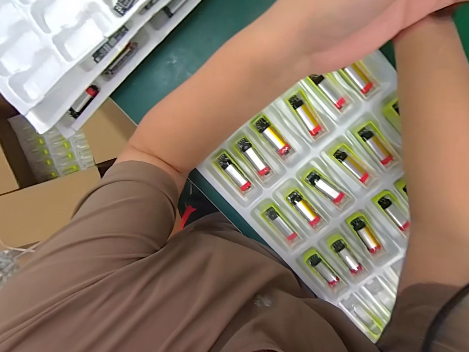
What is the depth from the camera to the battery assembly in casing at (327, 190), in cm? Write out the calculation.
Edge pixels: (307, 173), (347, 204)
Physical size parallel to the image plane ≈ 8.1 cm
Size in pixels = sqrt((347 - 307)^2 + (204 - 173)^2) = 51 px
Focal length ≈ 220 px
Depth = focal length * physical size / size in pixels = 220 * 8.1 / 51 = 34.9 cm
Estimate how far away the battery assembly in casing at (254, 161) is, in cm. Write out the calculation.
Edge pixels: (239, 139), (268, 176)
Physical size parallel to the image plane ≈ 7.6 cm
Size in pixels = sqrt((268 - 239)^2 + (176 - 139)^2) = 47 px
Depth = focal length * physical size / size in pixels = 220 * 7.6 / 47 = 35.6 cm
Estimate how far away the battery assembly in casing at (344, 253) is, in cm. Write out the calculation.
Edge pixels: (332, 237), (360, 272)
Physical size parallel to the image plane ≈ 7.6 cm
Size in pixels = sqrt((360 - 332)^2 + (272 - 237)^2) = 45 px
Depth = focal length * physical size / size in pixels = 220 * 7.6 / 45 = 37.2 cm
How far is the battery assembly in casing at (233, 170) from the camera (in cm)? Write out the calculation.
Edge pixels: (218, 155), (248, 191)
Physical size parallel to the image plane ≈ 7.8 cm
Size in pixels = sqrt((248 - 218)^2 + (191 - 155)^2) = 47 px
Depth = focal length * physical size / size in pixels = 220 * 7.8 / 47 = 36.5 cm
